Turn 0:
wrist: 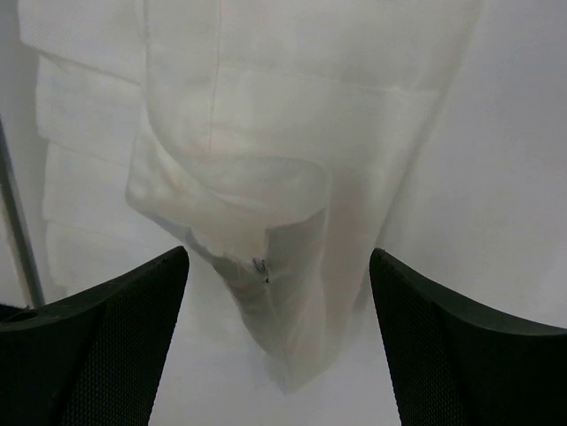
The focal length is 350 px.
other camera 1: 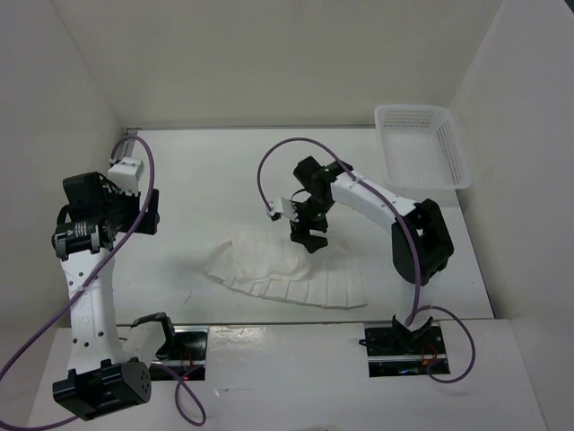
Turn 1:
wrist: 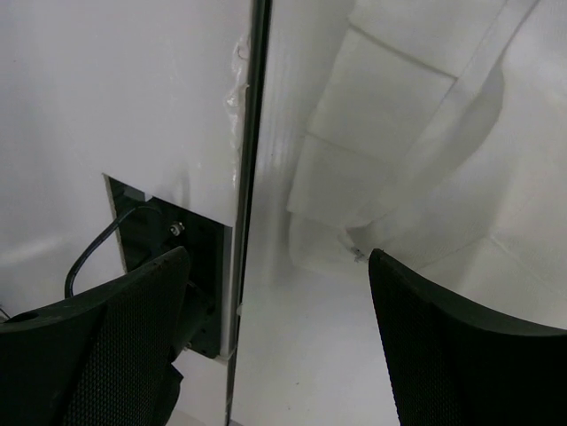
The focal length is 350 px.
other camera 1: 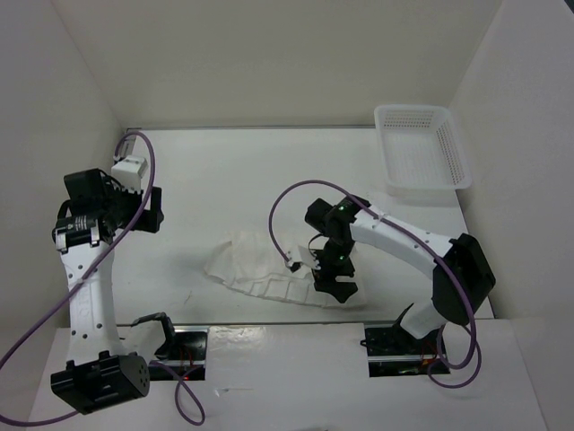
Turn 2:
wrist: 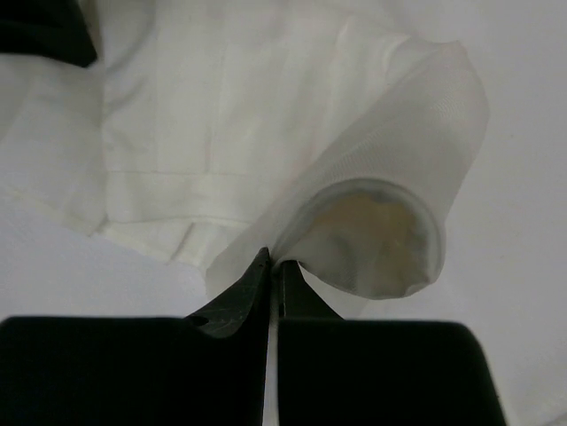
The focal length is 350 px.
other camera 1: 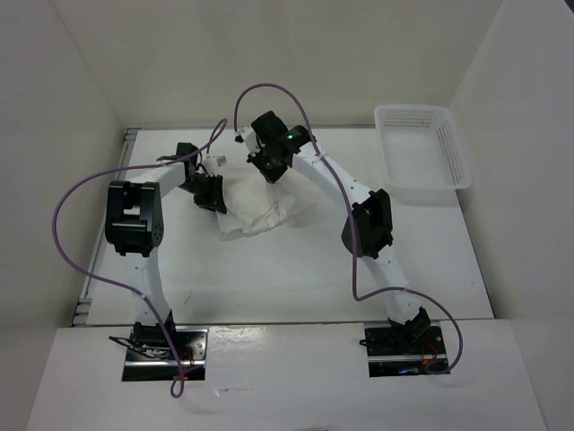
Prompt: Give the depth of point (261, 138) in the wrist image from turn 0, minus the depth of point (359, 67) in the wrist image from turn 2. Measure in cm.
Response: -3.7 cm.

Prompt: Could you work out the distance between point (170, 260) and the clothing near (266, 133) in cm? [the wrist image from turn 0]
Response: 10.3 cm.

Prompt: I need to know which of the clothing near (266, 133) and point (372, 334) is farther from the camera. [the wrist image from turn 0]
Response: Point (372, 334).

